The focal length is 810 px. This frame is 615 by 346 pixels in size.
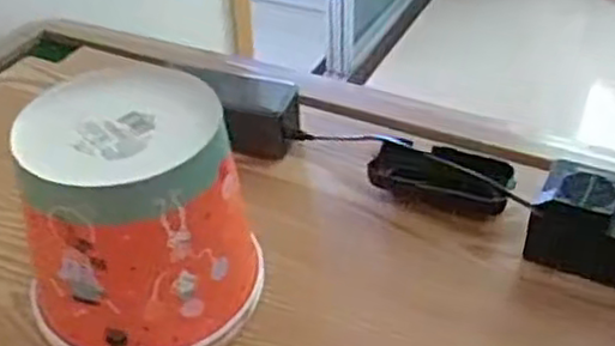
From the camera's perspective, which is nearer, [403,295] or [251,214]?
[403,295]

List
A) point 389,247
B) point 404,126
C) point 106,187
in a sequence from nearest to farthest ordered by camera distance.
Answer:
point 106,187 < point 389,247 < point 404,126

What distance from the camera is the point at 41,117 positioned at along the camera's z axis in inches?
19.69

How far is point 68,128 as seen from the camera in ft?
1.640

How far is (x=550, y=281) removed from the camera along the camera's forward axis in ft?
1.892

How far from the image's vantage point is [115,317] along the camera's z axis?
19.48 inches

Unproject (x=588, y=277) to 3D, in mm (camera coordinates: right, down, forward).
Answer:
(196, 73, 576)

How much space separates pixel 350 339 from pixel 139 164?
0.601ft

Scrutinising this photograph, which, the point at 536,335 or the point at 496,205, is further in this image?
the point at 496,205

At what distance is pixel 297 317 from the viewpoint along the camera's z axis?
0.552m

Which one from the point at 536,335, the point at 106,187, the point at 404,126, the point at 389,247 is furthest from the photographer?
the point at 404,126

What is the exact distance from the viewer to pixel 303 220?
2.078 ft

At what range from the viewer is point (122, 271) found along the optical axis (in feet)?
1.564

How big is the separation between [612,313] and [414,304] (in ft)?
0.428

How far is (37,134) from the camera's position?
0.487 m

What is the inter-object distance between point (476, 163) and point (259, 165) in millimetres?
184

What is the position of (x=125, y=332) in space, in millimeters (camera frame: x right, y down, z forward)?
(-114, 100, 502)

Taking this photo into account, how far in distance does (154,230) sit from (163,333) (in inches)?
3.06

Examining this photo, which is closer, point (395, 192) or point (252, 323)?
point (252, 323)

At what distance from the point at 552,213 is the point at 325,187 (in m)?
0.181

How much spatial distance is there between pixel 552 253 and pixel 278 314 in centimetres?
20.0

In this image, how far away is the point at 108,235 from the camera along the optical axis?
46.5 centimetres

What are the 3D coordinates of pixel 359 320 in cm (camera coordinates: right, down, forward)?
(3.5, 10.0, 54.8)
